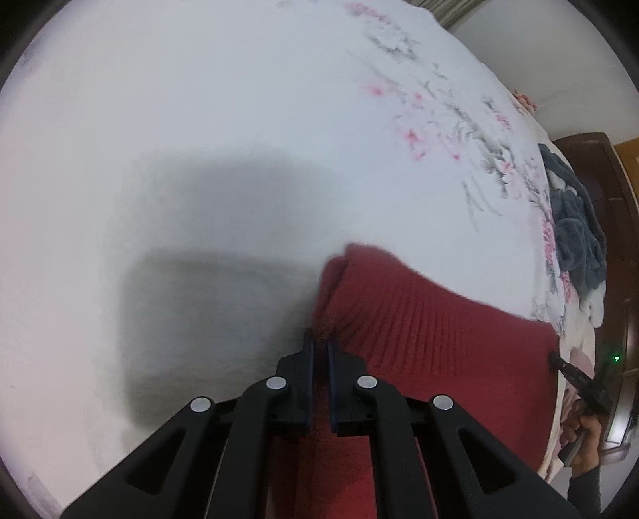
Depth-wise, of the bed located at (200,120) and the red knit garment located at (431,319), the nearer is the bed.
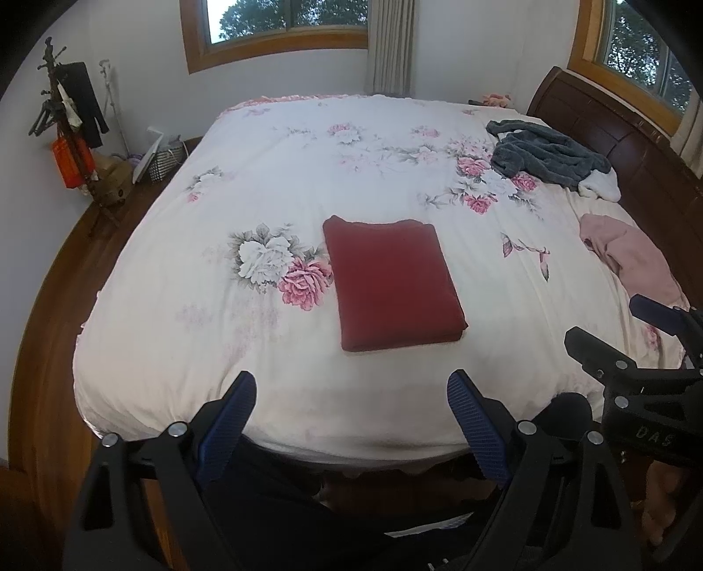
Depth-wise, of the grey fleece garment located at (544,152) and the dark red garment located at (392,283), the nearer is the dark red garment.
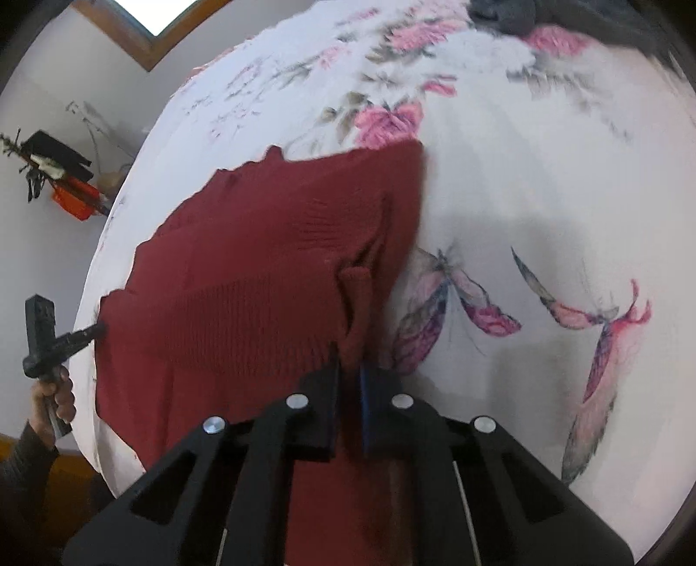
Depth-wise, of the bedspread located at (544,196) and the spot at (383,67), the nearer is the bedspread located at (544,196).
